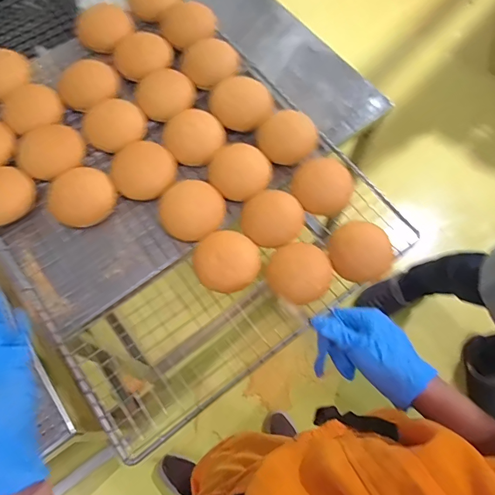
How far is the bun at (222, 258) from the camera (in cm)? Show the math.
Endpoints: (192, 261), (261, 261)
True size ≈ 10.1 cm
Apparent size = 261 - 192 = 69 px
Focal length ≈ 420 px
Distance = focal length · true size / apparent size = 420 · 10.1 / 69 = 61.5 cm
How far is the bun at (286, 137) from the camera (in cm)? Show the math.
Endpoints: (255, 137), (318, 137)
True size ≈ 10.6 cm
Apparent size = 318 - 255 = 63 px
Distance = focal length · true size / apparent size = 420 · 10.6 / 63 = 70.7 cm
